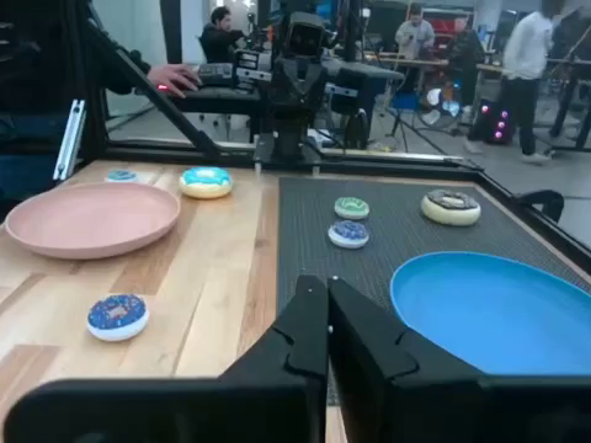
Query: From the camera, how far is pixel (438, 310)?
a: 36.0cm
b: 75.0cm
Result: a
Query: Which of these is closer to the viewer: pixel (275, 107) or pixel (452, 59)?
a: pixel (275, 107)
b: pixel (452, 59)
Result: a
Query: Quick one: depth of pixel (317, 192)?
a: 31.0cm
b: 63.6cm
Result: b
